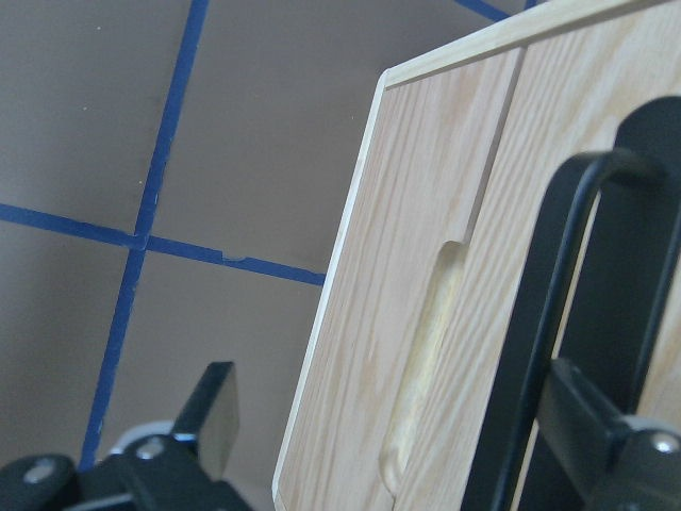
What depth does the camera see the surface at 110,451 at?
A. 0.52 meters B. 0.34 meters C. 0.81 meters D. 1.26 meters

B. 0.34 meters

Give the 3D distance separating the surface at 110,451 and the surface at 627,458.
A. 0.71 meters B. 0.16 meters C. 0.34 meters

C. 0.34 meters

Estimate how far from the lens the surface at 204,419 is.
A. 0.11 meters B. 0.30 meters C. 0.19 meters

A. 0.11 meters

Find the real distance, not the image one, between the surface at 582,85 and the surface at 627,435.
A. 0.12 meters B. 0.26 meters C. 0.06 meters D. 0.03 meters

A. 0.12 meters

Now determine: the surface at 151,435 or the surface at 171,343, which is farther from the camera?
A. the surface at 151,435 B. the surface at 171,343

B. the surface at 171,343

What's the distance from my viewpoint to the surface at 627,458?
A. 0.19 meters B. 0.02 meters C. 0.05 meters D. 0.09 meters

D. 0.09 meters

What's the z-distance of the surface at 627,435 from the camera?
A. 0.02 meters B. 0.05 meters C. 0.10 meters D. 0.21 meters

C. 0.10 meters

